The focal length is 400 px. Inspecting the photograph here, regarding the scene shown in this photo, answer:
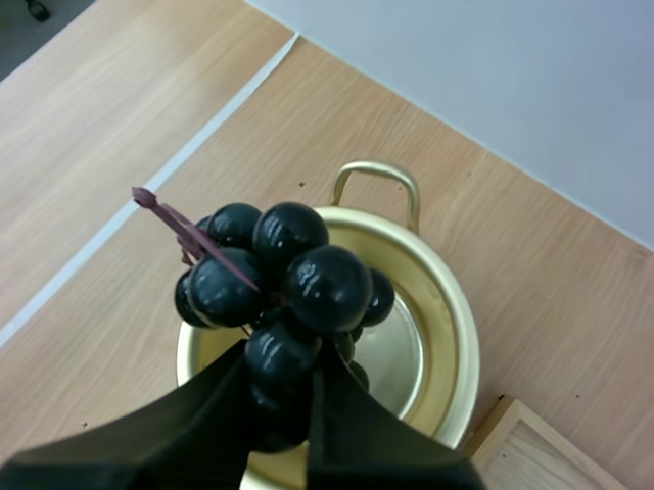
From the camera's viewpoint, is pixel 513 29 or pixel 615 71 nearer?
pixel 615 71

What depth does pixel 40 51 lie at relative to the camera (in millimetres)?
415

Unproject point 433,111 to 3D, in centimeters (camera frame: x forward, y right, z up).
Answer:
(33.2, 8.7, 11.4)

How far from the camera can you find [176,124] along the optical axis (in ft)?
1.193

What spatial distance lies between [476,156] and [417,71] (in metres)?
0.081

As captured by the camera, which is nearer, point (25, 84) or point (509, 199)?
point (509, 199)

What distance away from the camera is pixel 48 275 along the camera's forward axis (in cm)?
33.0

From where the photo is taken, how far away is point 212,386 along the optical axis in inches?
3.49

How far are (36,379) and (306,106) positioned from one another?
309mm

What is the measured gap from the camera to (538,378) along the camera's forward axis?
26.3cm

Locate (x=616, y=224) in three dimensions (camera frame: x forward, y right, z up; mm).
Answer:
(286, 208, 17)

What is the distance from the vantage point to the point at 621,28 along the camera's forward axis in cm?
18.1

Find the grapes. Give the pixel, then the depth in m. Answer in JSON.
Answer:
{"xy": [306, 286], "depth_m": 0.100}

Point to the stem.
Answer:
[173,226]

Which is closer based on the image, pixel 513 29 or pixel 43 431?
pixel 513 29

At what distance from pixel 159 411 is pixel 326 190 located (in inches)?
10.41

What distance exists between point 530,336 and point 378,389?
4.37 inches

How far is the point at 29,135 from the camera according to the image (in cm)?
38.1

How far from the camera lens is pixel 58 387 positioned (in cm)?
29.9
